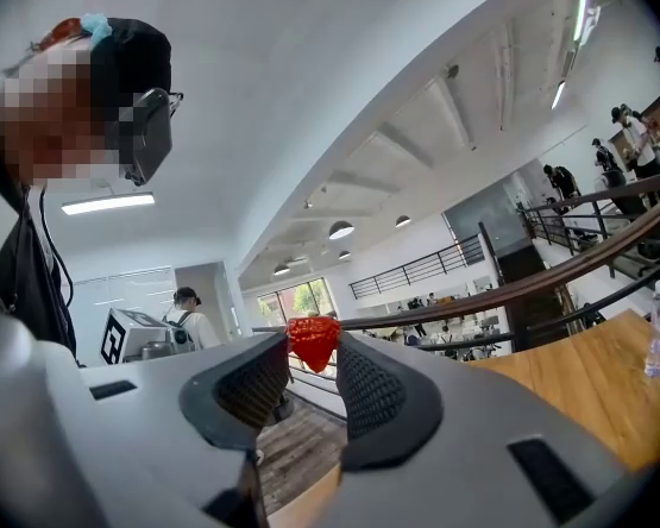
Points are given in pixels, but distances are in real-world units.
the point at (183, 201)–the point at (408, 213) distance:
18.8 feet.
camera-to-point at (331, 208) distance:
15.2 feet.
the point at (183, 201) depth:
7.3 feet.
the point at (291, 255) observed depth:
18.8 feet.
